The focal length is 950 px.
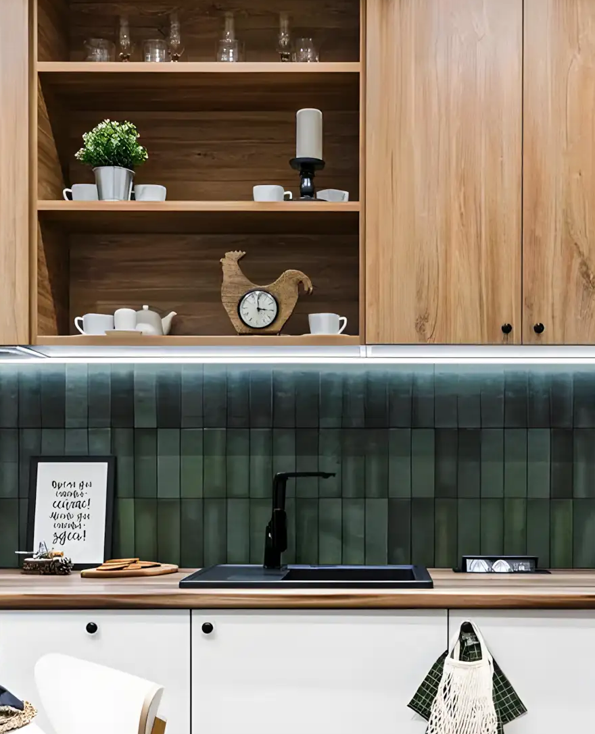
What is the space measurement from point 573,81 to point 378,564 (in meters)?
1.49

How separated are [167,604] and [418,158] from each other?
134cm

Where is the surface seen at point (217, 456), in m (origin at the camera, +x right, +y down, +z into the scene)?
(-0.25, 0.28, 2.96)

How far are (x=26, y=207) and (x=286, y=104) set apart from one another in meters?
0.84

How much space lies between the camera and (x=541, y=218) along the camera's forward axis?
2539mm

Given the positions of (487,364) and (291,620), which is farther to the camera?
(487,364)

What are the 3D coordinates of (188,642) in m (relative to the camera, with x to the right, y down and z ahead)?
(-0.27, 0.68, 2.31)

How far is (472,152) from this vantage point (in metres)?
2.57

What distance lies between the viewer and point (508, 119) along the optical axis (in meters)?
2.57

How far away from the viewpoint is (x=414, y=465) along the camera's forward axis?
114 inches

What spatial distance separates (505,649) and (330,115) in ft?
5.48

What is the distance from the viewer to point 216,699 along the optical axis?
2.29 m

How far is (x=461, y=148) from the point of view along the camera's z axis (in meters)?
2.58

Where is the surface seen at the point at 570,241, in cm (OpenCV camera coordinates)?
(73, -34, 253)

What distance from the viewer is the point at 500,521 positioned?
2.86 metres

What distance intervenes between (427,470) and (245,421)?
58cm

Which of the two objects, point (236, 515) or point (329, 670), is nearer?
point (329, 670)

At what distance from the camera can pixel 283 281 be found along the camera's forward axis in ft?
8.88

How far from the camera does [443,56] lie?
8.55 ft

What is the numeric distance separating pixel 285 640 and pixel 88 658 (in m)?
0.49

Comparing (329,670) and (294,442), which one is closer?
(329,670)
